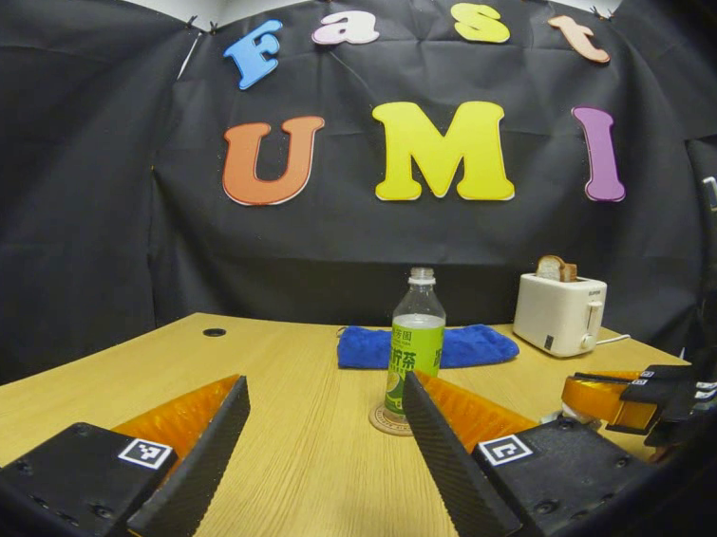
**Which is at a greater distance from the camera, point (417, 174) or the table near (305, 477)?**
Point (417, 174).

